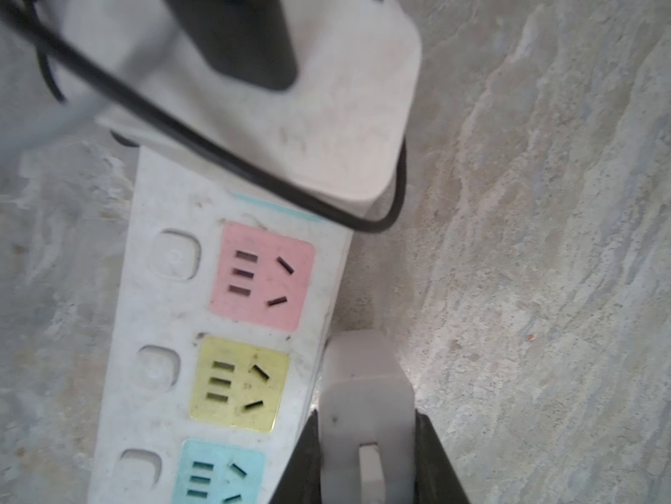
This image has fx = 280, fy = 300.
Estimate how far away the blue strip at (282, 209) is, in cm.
9.9
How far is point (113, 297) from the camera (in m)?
0.13
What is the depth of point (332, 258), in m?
0.11
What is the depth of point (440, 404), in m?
0.16
